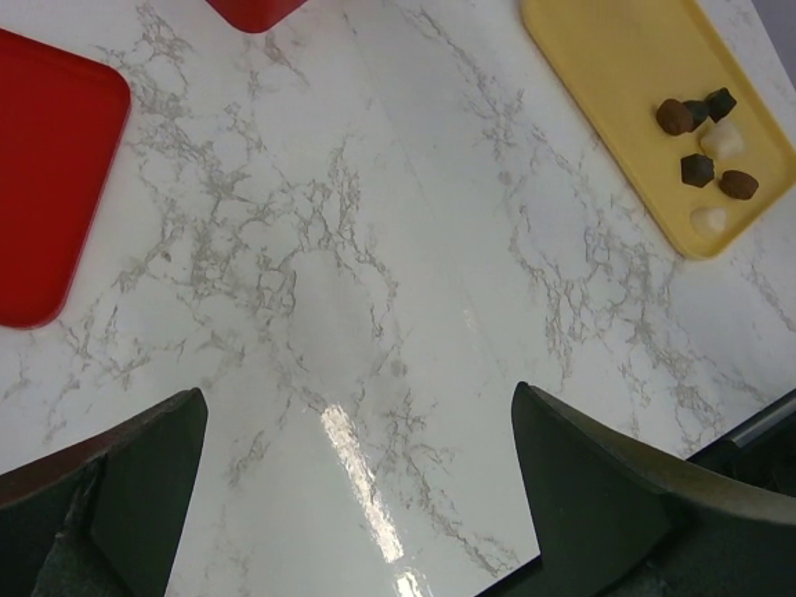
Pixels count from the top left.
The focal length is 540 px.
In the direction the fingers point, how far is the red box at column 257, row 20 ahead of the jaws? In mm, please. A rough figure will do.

about 351 mm

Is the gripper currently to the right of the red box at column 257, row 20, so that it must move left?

yes

